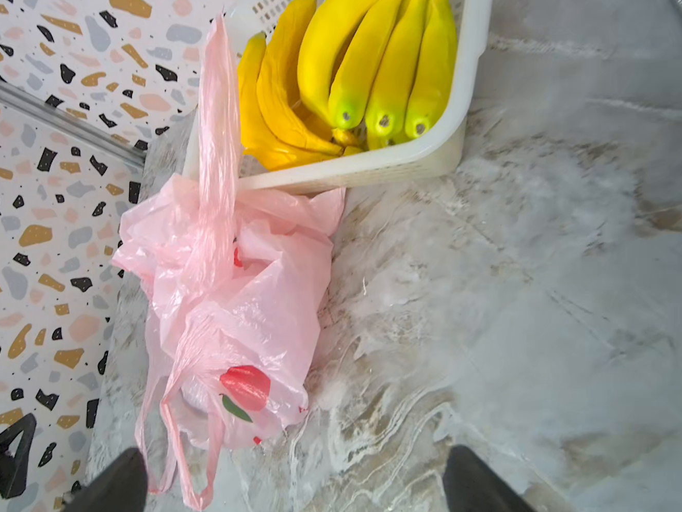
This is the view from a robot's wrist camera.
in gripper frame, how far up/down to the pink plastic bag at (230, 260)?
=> Down 0.054 metres.
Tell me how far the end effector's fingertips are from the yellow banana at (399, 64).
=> ~0.272 metres.
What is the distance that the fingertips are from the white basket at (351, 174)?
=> ~0.212 metres.
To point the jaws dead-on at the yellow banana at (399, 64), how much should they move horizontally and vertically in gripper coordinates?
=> Right 0.076 metres / up 0.099 metres.
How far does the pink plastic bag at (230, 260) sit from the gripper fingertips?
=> ~0.251 metres.
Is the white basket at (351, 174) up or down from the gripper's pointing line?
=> Up.
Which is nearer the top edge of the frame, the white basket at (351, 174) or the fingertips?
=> The white basket at (351, 174).
